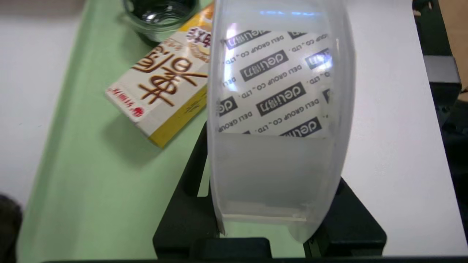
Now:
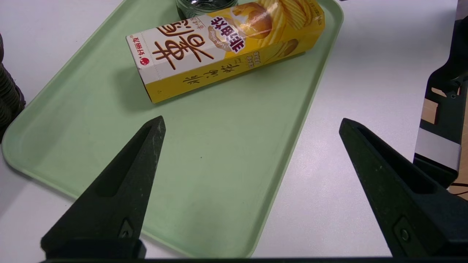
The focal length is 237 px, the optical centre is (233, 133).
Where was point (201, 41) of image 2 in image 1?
[187, 64]
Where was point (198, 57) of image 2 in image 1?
[192, 82]
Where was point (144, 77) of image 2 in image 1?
[145, 128]
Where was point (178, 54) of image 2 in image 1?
[170, 88]
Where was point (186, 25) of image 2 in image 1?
[163, 52]
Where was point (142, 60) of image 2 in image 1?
[134, 111]
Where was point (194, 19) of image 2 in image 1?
[168, 42]
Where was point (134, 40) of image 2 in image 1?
[114, 92]
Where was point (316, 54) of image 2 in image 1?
hidden
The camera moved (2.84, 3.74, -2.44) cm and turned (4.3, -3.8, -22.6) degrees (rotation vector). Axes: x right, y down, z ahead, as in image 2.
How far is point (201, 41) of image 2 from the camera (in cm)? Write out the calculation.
Match in image 1: (187, 64)
Lens distortion: small
Corrected for the turn = (187, 64) rotated by (-4.3, 3.8, 22.6) degrees = (229, 74)
Disparity in y = 74 - 41 = 33 px
Pixels from centre = 74 - 133 = -59 px
Depth = (focal length · move down - pixels from centre · move ahead) / disparity = (237 · 3.74 - (-59) · (-2.44)) / 33 = (886.38 - 143.96) / 33 = 742.42 / 33 = 22.5 cm
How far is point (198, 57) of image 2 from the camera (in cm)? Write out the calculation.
Match in image 1: (192, 82)
Lens distortion: small
Corrected for the turn = (192, 82) rotated by (-4.3, 3.8, 22.6) degrees = (227, 92)
Disparity in y = 92 - 57 = 35 px
Pixels from centre = 92 - 133 = -41 px
Depth = (focal length · move down - pixels from centre · move ahead) / disparity = (237 · 3.74 - (-41) · (-2.44)) / 35 = (886.38 - 100.04) / 35 = 786.34 / 35 = 22.5 cm
